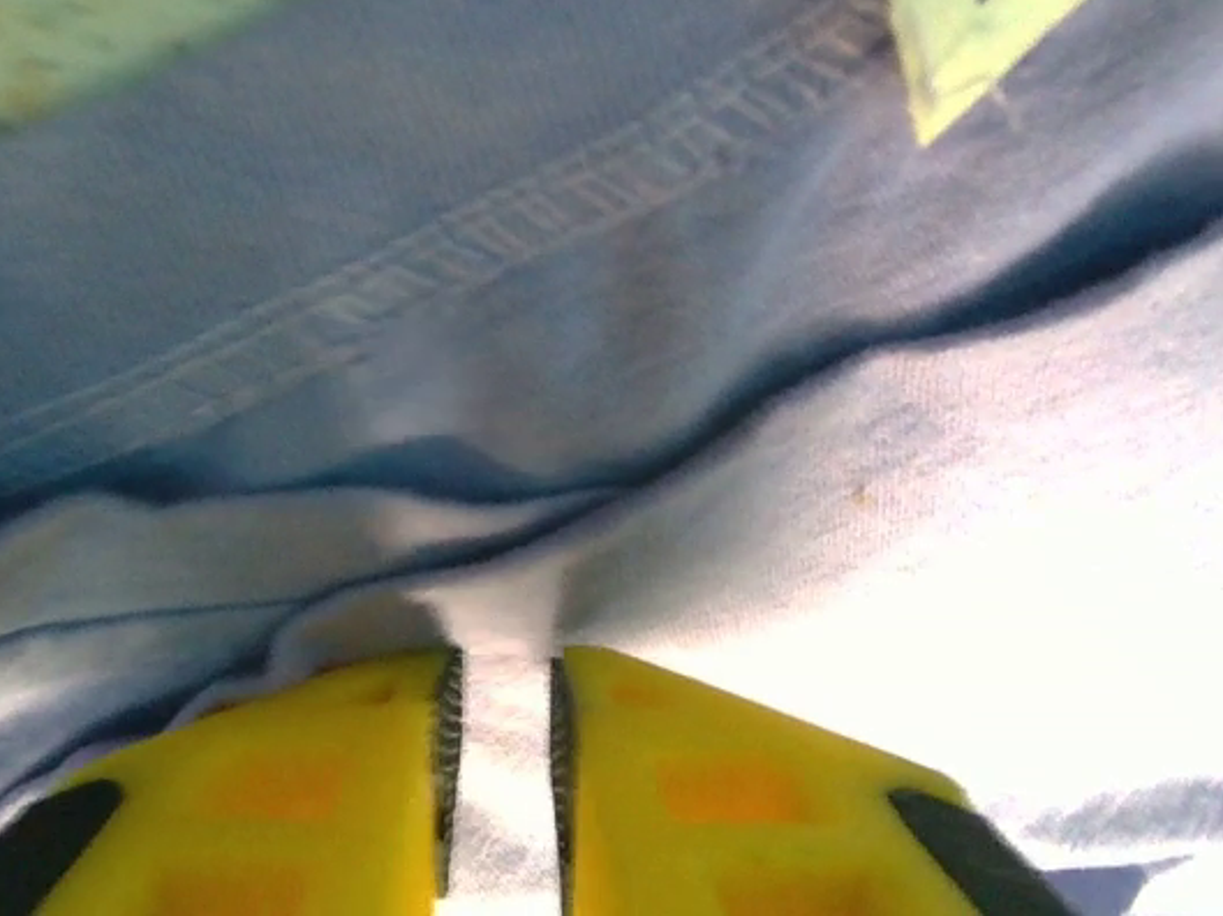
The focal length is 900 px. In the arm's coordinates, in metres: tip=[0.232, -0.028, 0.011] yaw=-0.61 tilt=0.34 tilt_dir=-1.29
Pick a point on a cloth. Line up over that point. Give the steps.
Cloth: pixel (528, 301)
Spot straight below the gripper: (498, 677)
Error right in the image: about 0.003 m
Error up in the image: about 0.046 m
Image right, in the arm's axes = (cos(yaw), sin(yaw)) = (cos(-0.61), sin(-0.61)) = (0.820, -0.573)
Image up, in the arm's axes = (-sin(yaw), cos(yaw)) = (0.573, 0.820)
Move = error right * image right + error up * image up = 0.003 * (0.820, -0.573) + 0.046 * (0.573, 0.820) = (0.029, 0.036) m
Target = tip + move = (0.232, -0.028) + (0.029, 0.036) = (0.261, 0.008) m
Distance to move = sqrt(0.029^2 + 0.036^2) = 0.046 m
Lined up to begin with (within 0.02 m)? 0.046 >= 0.02, so no
